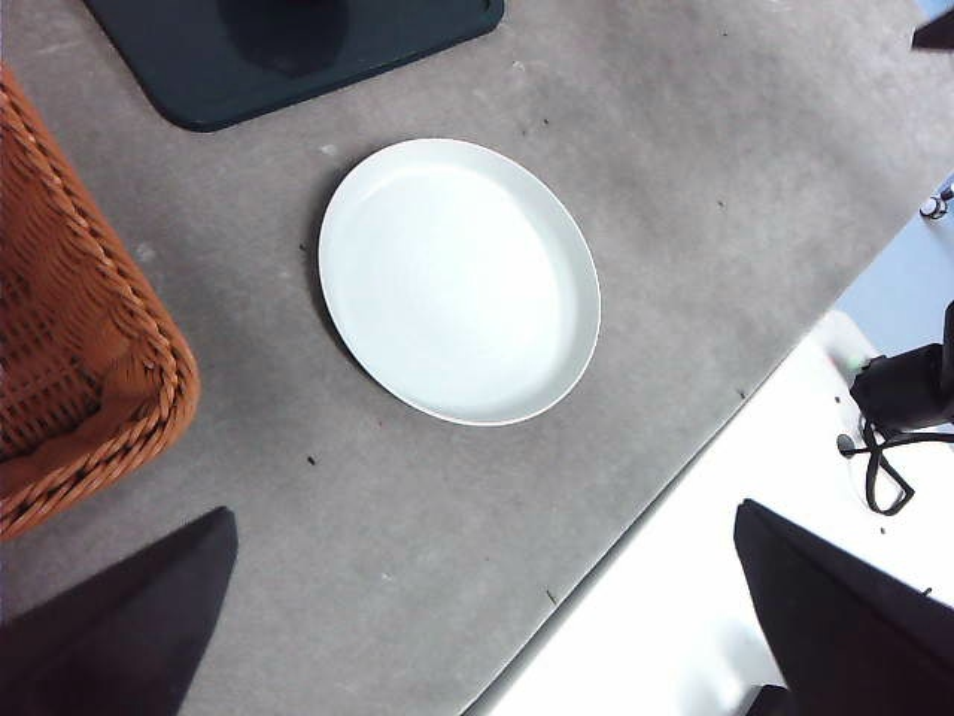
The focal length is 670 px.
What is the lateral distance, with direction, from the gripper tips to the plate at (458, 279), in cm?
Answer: Just about 2.0 cm to the left.
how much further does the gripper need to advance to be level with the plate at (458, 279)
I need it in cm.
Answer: Looks like 30.9 cm.
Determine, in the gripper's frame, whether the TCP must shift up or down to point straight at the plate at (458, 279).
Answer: In the gripper's frame, pointing straight at the plate at (458, 279) requires the gripper to move down.
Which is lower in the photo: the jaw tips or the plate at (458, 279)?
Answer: In the photo, the jaw tips appear lower than the plate at (458, 279).
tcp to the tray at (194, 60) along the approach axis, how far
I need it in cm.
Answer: Close to 31.5 cm.
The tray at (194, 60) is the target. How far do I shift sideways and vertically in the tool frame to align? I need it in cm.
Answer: Aligning the claw with the tray at (194, 60) in the end effector's frame takes 16.7 cm to the left and 9.4 cm up.
